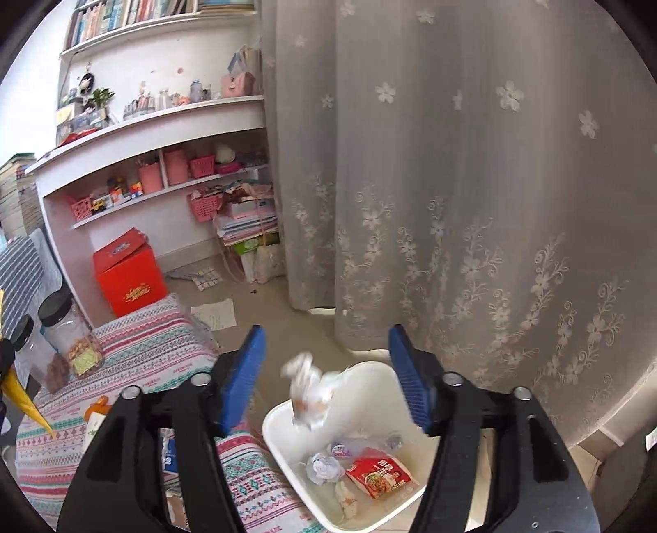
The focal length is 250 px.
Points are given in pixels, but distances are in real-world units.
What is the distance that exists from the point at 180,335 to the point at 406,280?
505 millimetres

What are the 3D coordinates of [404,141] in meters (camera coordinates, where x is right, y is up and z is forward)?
(0.135, 0.226, 0.400)

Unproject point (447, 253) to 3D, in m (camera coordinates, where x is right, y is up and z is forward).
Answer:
(0.201, 0.025, 0.397)

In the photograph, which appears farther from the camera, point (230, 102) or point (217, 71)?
point (217, 71)

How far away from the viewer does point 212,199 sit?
3.333 ft

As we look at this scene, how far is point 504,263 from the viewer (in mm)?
284

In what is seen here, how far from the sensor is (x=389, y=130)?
396mm

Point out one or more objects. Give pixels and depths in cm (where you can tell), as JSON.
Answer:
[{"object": "crumpled white wrapper", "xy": [308, 394]}, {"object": "white trash bin", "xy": [283, 447]}, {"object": "red noodle packet", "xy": [380, 478], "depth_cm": 34.3}, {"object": "curtain", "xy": [472, 185], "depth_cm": 29.4}]

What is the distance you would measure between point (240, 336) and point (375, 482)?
2.060 ft

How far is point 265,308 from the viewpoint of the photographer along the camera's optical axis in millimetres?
926

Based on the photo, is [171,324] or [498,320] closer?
[498,320]

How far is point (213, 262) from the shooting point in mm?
1229

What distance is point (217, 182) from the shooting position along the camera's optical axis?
1122 millimetres

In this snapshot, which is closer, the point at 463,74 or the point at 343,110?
the point at 463,74

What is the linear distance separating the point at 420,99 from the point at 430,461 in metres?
0.620

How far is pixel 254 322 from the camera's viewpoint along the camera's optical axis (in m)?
0.859

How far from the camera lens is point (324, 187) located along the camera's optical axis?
656 millimetres

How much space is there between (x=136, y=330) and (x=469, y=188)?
0.694 meters
